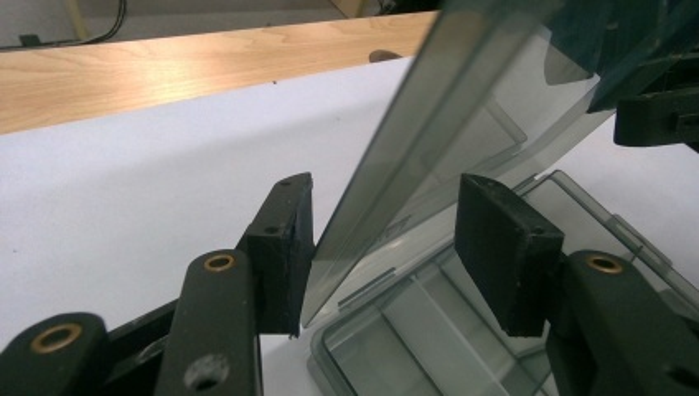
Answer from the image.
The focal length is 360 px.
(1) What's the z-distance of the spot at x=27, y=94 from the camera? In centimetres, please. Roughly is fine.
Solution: About 23 centimetres.
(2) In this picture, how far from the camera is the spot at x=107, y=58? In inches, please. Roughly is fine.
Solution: About 11 inches.
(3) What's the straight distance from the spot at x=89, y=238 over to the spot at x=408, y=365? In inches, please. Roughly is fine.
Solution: About 6 inches.
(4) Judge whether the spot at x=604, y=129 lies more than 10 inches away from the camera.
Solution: Yes.
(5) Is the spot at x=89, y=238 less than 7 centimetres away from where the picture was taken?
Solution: No.
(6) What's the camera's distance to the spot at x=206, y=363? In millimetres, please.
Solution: About 50 millimetres.
